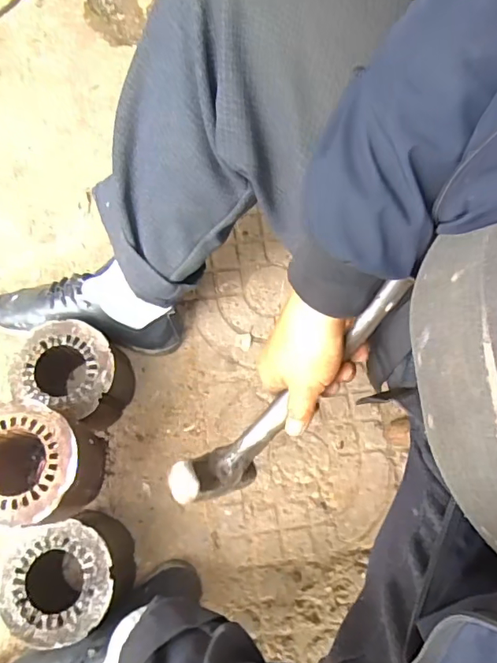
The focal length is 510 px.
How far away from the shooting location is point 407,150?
1.052 feet

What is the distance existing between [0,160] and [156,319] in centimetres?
43.3

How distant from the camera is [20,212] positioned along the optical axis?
82.2 centimetres

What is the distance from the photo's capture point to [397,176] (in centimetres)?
32.9

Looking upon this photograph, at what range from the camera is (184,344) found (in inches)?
29.29

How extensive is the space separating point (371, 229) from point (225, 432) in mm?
440

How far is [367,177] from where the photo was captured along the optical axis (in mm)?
335

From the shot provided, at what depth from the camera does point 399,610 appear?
0.34 metres

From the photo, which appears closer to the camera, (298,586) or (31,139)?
(298,586)

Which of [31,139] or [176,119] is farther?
[31,139]

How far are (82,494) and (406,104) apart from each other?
1.610ft

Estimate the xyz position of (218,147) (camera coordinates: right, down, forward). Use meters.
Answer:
(-0.024, -0.148, 0.414)

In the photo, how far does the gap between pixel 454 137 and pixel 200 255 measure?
1.028 feet

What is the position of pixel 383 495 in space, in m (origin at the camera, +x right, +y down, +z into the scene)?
(0.182, 0.221, 0.685)

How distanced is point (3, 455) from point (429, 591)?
1.697 feet

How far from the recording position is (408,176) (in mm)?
327

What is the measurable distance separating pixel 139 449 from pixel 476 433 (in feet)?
1.73

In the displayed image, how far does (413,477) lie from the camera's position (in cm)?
44.6

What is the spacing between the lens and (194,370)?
73.2 centimetres

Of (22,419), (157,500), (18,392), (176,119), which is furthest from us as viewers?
(157,500)

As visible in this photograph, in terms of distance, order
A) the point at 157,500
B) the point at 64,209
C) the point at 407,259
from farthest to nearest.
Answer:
the point at 64,209, the point at 157,500, the point at 407,259

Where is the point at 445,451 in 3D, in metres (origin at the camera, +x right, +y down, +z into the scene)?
(0.118, 0.072, 0.308)

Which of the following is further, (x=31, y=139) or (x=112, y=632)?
(x=31, y=139)
